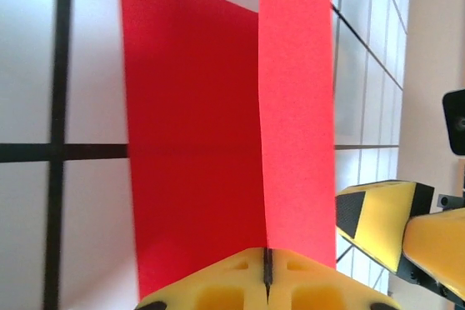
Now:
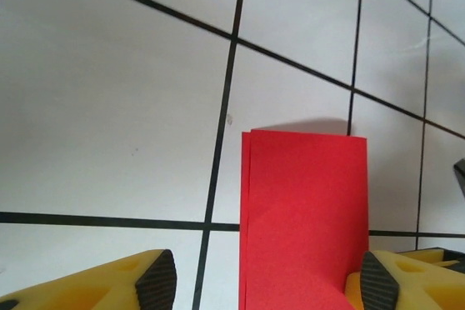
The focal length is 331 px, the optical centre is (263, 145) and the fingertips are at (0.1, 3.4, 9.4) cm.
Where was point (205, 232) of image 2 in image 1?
[54, 164]
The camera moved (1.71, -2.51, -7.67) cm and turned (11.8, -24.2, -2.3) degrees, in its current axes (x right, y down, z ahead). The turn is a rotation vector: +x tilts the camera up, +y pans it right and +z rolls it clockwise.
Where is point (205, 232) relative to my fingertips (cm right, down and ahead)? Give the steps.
Same point in image 1: (54, 164)
Lens distortion: too large to triangulate
Depth ≈ 16.4 cm
Right of the camera = (x − centre x) × depth ÷ focal length = (205 − 263) × 16.4 ÷ 331 = -2.9 cm
Down from the camera = (y − centre y) × depth ÷ focal length = (232 − 145) × 16.4 ÷ 331 = 4.3 cm
Offset = (right, down, depth) − fingertips = (-2.9, 4.3, 16.4) − (0.1, 3.4, 9.4) = (-3.0, 0.9, 7.0) cm
If I closed now, would that point be between the fingertips? no
